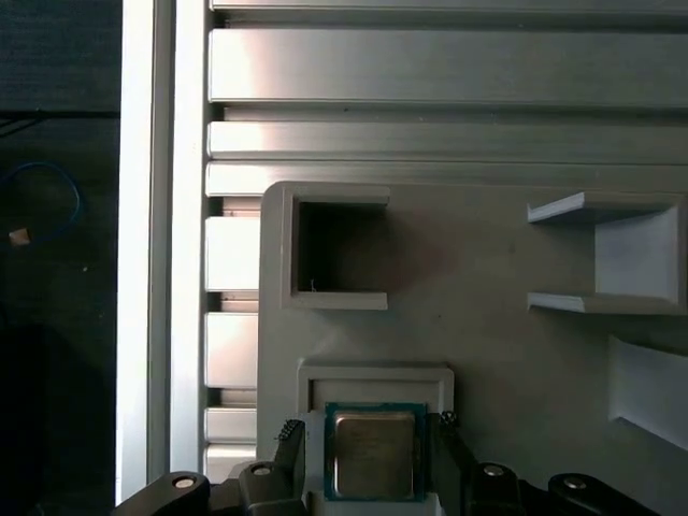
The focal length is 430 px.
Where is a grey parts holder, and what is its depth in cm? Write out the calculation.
Pixel: (639, 228)
Opposite edges: (607, 192), (607, 313)
Size in pixels = 313 - 192 = 121 px
True size ~ 3.8 cm
Depth = focal length * true size / size in pixels = 430 * 3.8 / 121 = 13.5 cm
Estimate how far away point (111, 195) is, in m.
1.040
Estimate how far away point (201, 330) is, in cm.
17.8
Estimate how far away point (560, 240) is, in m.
0.170
